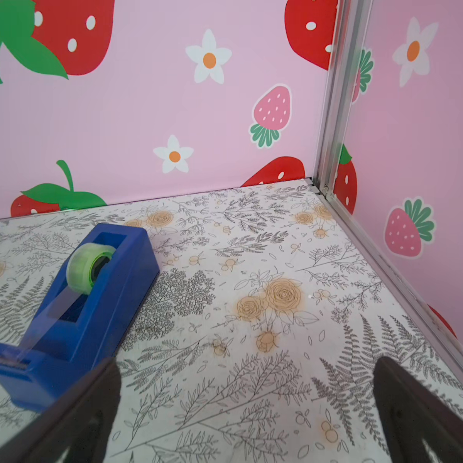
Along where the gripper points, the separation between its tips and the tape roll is 13.5cm.
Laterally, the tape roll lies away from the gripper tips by 13.5cm left.
